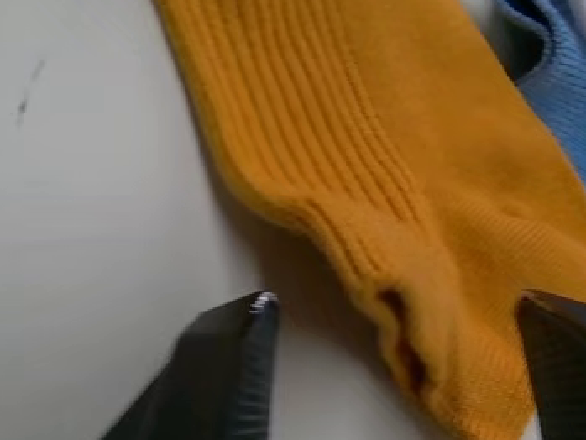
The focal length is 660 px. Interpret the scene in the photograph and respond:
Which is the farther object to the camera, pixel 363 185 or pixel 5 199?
pixel 363 185

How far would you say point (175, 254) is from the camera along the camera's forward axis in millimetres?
98

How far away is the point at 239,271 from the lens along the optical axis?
0.335 ft

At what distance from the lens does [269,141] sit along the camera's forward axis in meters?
0.109

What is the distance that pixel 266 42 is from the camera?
11.5cm

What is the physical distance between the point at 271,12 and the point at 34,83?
0.042 metres

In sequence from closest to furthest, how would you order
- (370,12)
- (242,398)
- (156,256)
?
(242,398) → (156,256) → (370,12)

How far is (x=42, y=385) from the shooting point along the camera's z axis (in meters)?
0.083

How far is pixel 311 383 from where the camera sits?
103 millimetres

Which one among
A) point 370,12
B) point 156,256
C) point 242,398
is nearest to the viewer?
point 242,398

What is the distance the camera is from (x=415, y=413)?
113mm

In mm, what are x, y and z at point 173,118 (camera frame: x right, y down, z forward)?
(-18, -16, 104)

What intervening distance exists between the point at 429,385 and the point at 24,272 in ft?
0.213

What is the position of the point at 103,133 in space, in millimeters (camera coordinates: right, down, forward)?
(-27, -12, 98)

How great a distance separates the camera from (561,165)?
134 millimetres

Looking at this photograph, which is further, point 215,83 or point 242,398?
point 215,83

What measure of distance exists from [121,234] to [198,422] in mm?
38

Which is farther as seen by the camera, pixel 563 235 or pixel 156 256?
pixel 563 235

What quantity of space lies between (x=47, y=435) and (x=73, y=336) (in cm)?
1.3

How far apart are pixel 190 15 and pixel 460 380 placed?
7.7 centimetres

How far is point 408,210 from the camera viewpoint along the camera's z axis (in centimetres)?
11.4

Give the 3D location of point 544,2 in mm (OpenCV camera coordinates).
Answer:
(60, -52, 152)

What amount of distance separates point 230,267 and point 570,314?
5.0 centimetres
